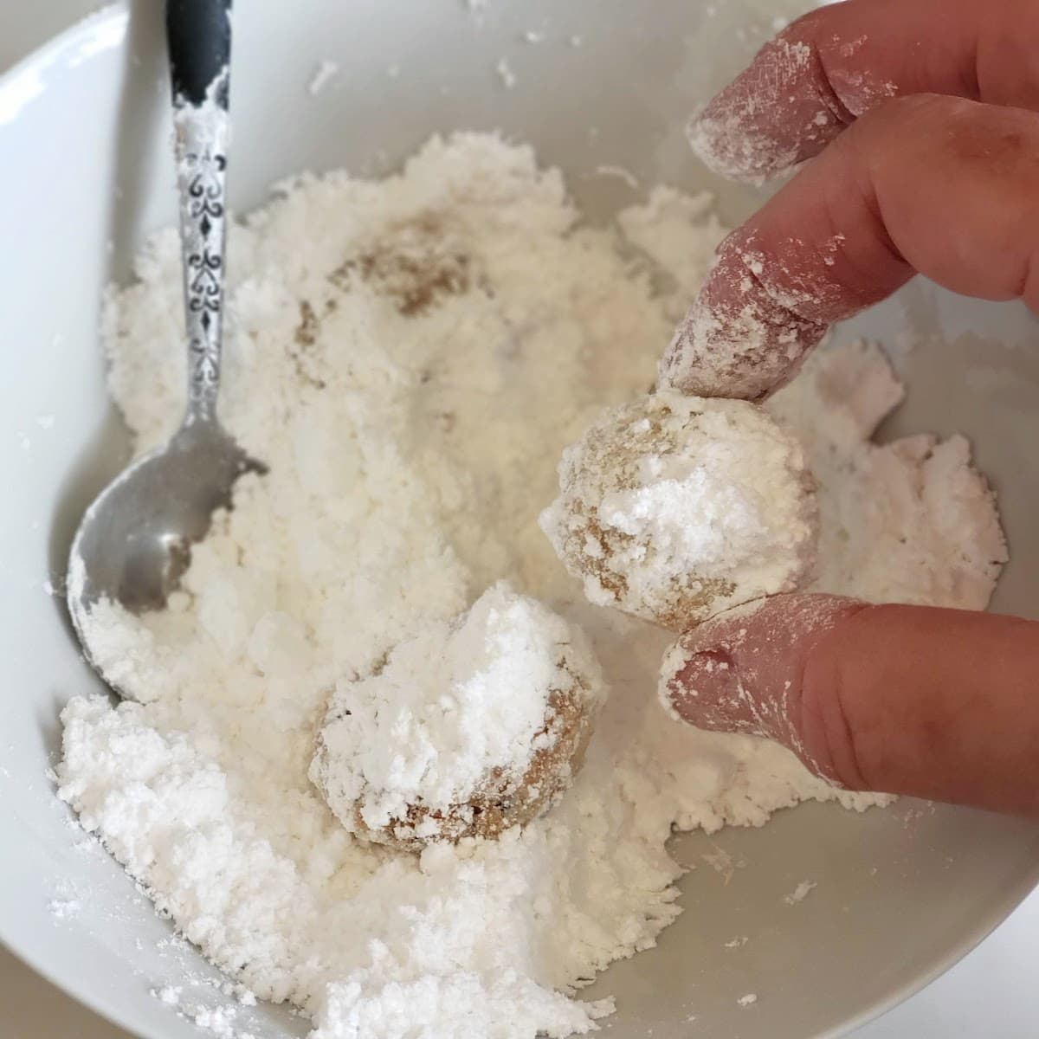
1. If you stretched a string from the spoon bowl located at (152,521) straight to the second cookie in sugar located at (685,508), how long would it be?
7.7 cm.
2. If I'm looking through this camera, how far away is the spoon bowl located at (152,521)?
21.6 cm.
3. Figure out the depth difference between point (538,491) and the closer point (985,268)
5.4 cm.
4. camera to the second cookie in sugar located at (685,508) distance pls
18.4 cm.
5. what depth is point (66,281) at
21.1 cm.
